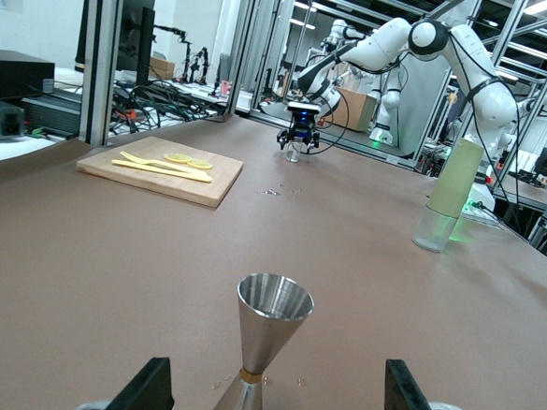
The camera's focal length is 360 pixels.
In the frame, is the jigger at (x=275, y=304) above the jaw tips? Yes.
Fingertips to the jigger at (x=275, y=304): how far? Approximately 0.072 meters.
